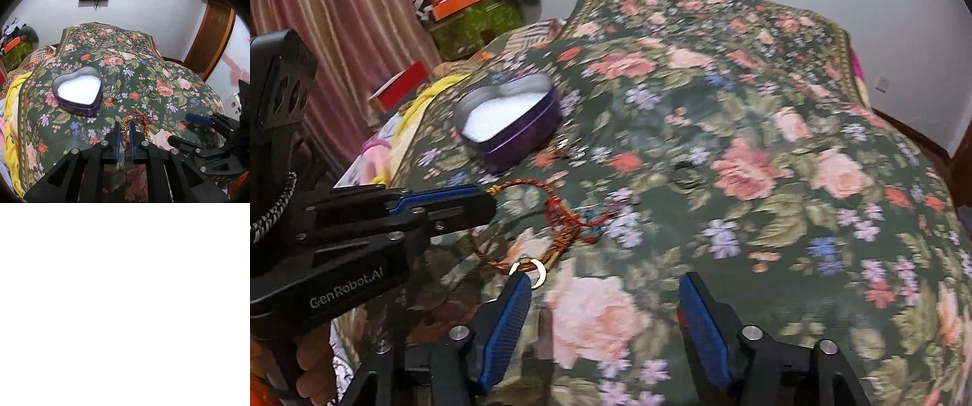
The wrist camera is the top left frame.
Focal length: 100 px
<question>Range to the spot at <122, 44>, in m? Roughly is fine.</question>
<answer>0.56 m</answer>
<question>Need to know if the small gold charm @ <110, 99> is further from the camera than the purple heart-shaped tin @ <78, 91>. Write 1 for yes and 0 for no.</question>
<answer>1</answer>
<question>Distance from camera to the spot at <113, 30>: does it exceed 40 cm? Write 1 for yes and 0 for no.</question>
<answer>1</answer>
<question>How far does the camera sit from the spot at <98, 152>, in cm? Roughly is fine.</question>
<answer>7 cm</answer>
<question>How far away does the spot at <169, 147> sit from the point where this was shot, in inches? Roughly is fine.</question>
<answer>6 in</answer>
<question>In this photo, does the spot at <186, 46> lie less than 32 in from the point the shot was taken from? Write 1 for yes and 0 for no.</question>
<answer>0</answer>
